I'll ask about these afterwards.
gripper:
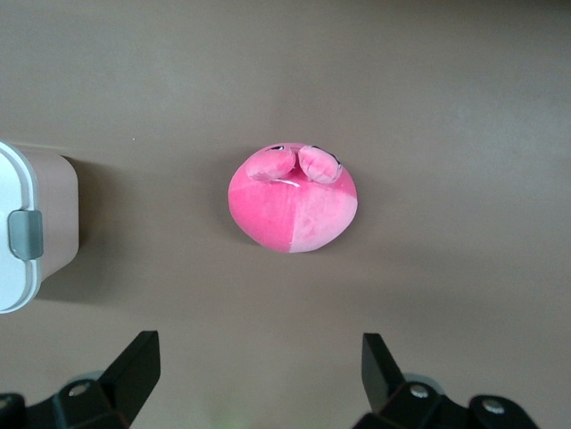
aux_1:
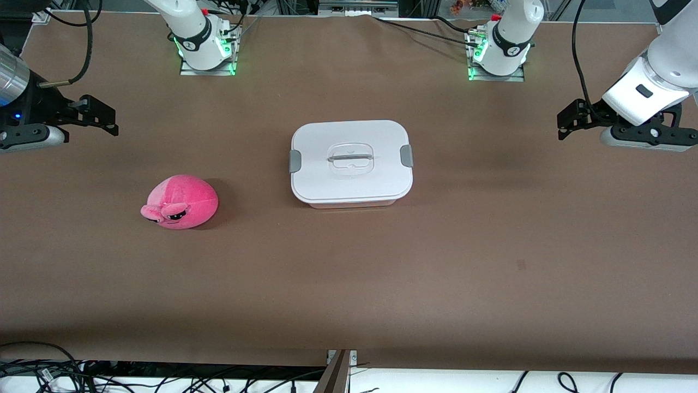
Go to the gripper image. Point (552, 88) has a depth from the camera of fifty-three centimetres.
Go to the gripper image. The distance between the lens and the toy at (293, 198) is forty-three centimetres.
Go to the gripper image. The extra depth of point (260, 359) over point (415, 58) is ten centimetres.
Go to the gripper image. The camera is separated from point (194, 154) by fifty-six centimetres.
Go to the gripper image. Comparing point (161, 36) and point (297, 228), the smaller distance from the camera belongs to point (297, 228).
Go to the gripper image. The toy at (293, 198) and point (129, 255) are thirty-four centimetres apart.
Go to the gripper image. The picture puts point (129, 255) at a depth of sixty centimetres.
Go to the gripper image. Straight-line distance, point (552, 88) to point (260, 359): sixty-six centimetres.
